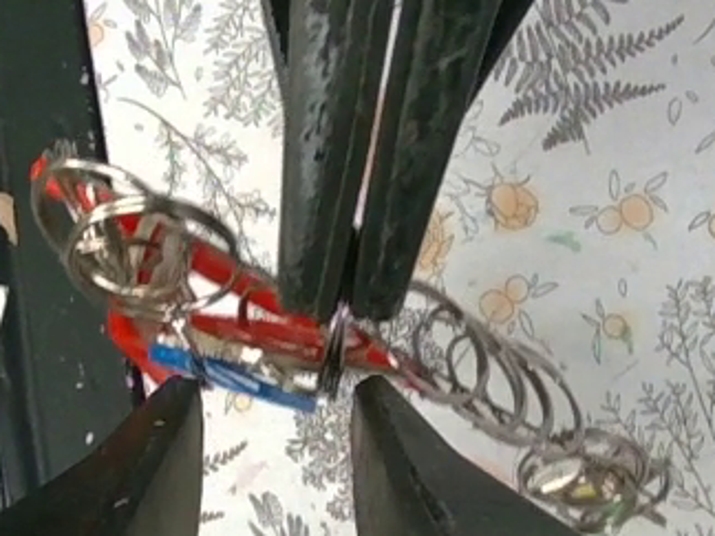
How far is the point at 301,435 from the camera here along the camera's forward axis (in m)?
0.358

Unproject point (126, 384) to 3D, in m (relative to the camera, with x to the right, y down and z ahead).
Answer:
(-0.092, 0.046, 0.373)

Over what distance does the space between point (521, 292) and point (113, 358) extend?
16.1cm

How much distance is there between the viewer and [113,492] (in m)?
0.094

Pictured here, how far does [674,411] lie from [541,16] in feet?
0.517

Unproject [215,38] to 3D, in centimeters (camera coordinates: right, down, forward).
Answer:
(-6.1, -9.6, 39.9)

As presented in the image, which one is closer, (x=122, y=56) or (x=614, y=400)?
(x=614, y=400)

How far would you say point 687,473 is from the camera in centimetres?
33.6

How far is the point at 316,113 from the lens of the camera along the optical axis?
10.5 cm

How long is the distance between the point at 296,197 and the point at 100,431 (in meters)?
0.285

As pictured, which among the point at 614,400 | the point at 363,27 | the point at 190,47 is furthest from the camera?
the point at 190,47

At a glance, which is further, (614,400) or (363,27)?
(614,400)

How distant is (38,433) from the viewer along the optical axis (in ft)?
1.226

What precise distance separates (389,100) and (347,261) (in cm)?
2.1

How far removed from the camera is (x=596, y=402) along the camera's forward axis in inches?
13.59

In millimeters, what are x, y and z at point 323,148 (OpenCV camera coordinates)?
(-4, -13, 107)

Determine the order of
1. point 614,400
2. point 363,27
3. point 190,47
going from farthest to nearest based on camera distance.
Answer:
point 190,47 > point 614,400 > point 363,27

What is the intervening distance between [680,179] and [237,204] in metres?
0.167

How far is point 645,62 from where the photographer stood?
1.209 feet

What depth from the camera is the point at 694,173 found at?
1.171 feet

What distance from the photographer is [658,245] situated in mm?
353

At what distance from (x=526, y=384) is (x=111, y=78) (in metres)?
0.214
